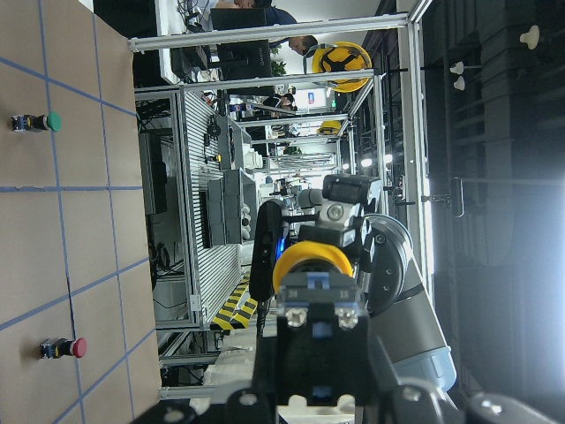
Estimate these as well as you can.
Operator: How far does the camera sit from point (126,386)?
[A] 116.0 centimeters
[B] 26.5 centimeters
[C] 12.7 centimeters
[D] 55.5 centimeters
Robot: A
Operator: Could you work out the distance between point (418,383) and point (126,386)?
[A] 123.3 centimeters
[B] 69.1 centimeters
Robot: A
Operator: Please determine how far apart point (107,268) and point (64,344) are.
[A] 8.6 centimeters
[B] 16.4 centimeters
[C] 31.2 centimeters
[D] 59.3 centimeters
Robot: C
